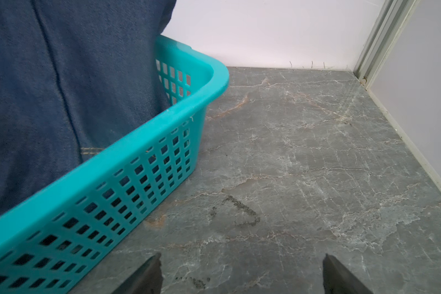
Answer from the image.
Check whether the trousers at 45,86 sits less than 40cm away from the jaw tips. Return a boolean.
true

